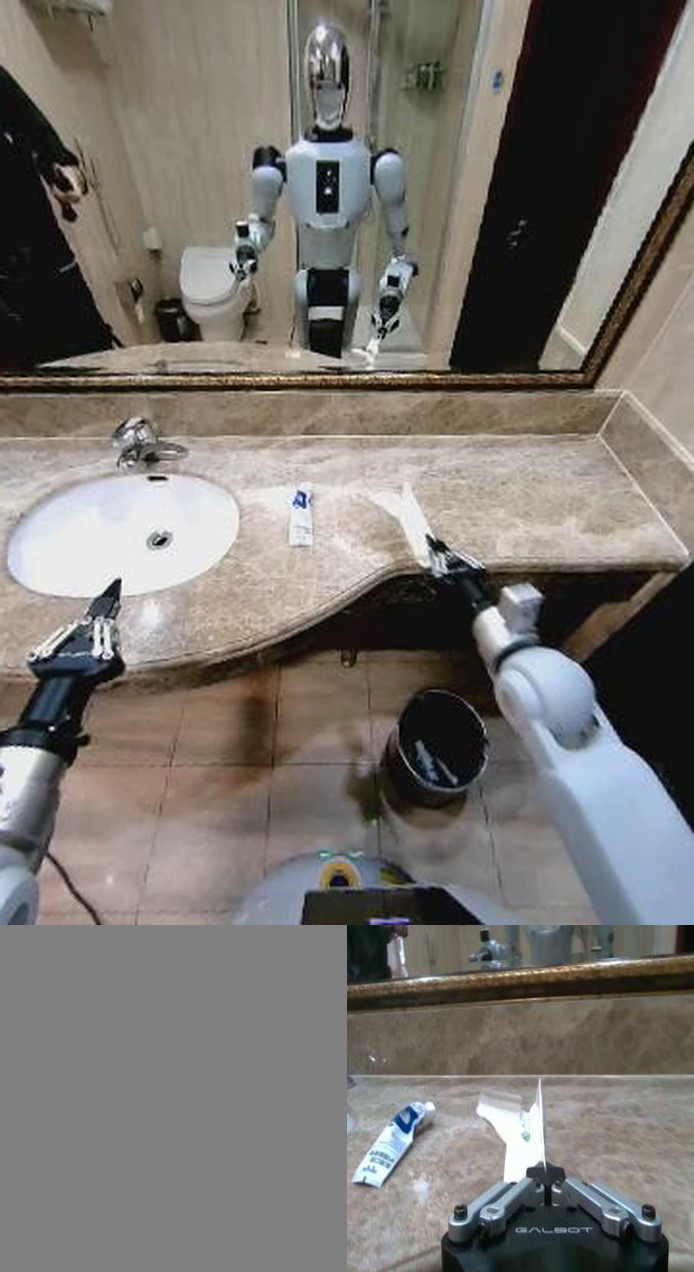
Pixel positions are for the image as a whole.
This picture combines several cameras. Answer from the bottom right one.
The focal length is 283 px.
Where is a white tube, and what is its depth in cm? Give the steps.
Position in the image: (394, 1144)
Edges: (381, 1133), (406, 1153)
Span in the image = sqrt((406 - 381)^2 + (1153 - 1133)^2) = 32 px
Physical span ≈ 4.4 cm
Depth = focal length * physical span / span in the image = 283 * 4.4 / 32 = 38.9 cm
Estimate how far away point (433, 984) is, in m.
0.630
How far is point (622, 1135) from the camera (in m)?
0.419
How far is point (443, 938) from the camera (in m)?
2.699
